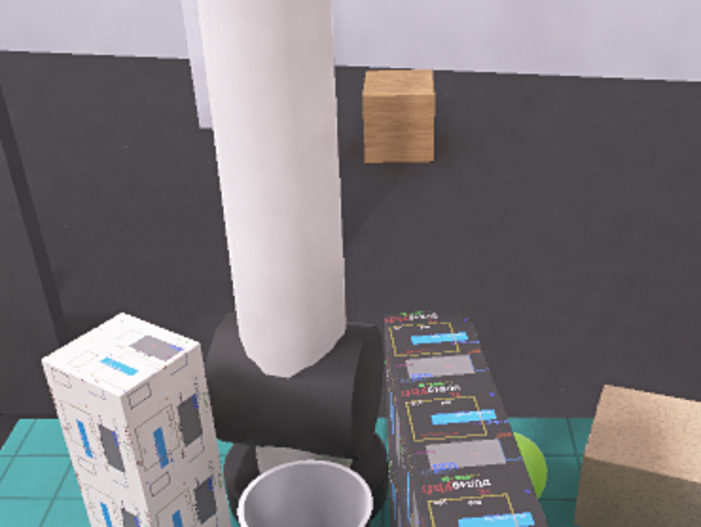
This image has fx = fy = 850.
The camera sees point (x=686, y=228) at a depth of 97 inches.
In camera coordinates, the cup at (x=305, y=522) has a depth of 22 inches.
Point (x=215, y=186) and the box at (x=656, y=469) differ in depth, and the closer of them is the box at (x=656, y=469).
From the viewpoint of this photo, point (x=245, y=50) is 19 inches away.
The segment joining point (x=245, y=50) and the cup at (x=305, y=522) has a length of 12 inches.
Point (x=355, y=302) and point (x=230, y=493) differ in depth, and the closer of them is point (x=230, y=493).
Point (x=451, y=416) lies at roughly 17 inches from the camera.
